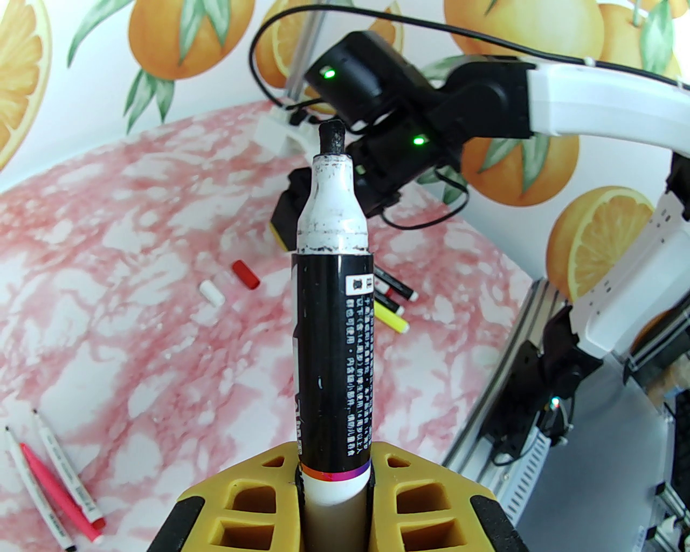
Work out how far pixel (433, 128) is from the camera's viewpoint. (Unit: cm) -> 24.1 centimetres
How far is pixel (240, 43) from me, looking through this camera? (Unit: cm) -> 61.0 centimetres
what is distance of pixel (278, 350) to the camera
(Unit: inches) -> 15.2 inches
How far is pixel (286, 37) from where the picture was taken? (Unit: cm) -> 68.2 centimetres
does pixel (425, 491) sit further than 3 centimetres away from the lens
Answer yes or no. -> Yes
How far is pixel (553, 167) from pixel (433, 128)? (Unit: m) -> 0.462 metres
